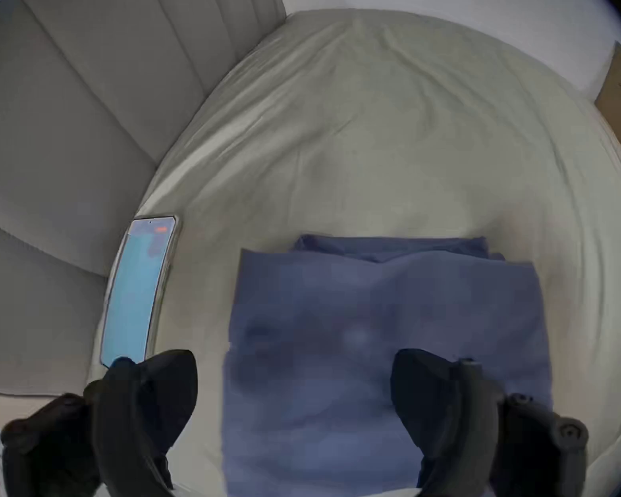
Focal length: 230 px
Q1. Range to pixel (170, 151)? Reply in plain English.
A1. About 25.7 cm from the camera.

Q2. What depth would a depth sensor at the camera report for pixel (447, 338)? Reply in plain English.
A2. 12.7 cm or so.

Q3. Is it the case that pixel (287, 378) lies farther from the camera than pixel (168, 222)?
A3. No

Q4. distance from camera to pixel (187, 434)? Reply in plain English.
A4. Approximately 12.5 cm.

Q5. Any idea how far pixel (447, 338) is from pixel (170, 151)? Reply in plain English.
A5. About 37.1 cm apart.

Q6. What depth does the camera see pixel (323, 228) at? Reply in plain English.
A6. 17.9 cm or so.

